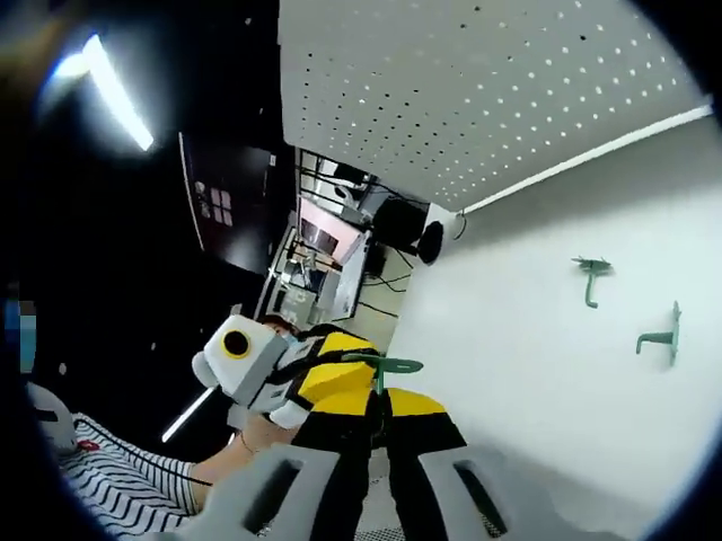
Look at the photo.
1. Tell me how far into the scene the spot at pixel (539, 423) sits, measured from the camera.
15.4 cm
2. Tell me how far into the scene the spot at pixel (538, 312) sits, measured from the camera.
21.5 cm
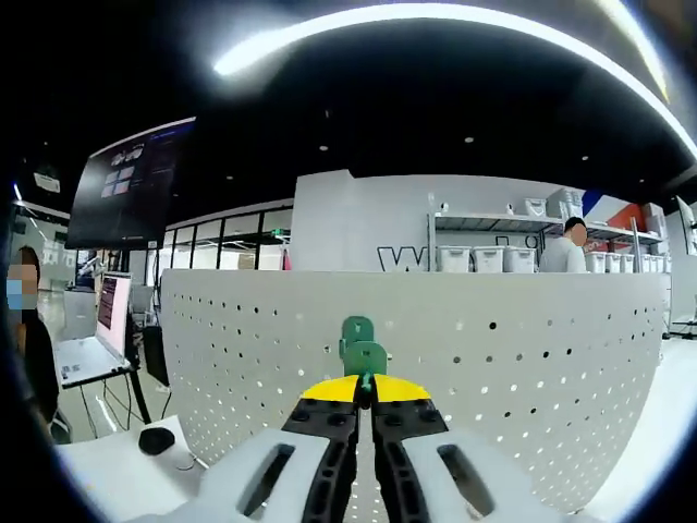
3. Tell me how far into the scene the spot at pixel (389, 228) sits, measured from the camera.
268.0 cm
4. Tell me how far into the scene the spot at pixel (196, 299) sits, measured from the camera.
23.4 cm
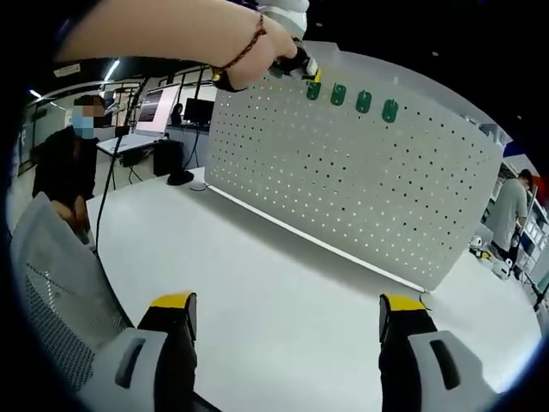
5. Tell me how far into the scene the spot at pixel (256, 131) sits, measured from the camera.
39.2 cm
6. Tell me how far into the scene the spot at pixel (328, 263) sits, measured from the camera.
34.8 cm
